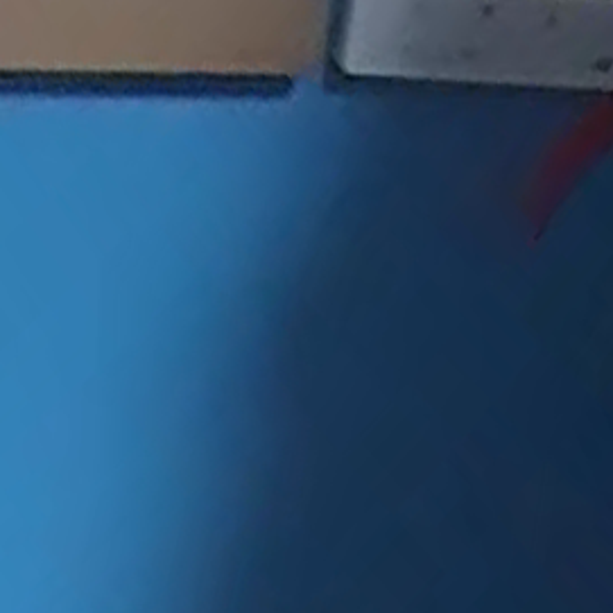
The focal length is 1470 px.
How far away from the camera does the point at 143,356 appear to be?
43.0cm

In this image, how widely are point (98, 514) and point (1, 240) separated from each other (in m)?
0.113

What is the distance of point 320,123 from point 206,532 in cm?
16.0

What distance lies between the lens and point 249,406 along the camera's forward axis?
0.454 metres

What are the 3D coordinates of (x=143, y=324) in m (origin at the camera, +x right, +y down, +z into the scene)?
(-0.047, 0.005, 0.422)

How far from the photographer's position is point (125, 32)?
1.121ft

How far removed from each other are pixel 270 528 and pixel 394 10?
0.195 metres

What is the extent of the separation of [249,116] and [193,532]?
161mm

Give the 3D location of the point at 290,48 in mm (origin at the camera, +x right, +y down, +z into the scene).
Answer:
(-4, -63, 360)

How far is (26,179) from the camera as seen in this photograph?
1.231ft

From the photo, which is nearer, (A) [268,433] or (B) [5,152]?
(B) [5,152]

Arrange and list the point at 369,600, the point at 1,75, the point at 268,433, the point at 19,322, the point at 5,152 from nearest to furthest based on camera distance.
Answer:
the point at 1,75
the point at 5,152
the point at 19,322
the point at 268,433
the point at 369,600

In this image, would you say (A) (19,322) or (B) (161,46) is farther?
(A) (19,322)

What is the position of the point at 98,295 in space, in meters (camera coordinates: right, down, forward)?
(-0.058, -0.003, 0.408)

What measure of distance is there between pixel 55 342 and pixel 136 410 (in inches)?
1.59

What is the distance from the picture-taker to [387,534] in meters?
0.494

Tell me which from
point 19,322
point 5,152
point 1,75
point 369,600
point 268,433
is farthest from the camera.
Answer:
point 369,600

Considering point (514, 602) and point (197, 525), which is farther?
point (514, 602)

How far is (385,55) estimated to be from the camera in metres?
0.362

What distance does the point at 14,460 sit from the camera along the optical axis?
434 mm

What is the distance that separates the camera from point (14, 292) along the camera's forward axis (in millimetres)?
397

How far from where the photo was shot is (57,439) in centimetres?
43.6

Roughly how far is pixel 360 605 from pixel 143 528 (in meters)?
0.088
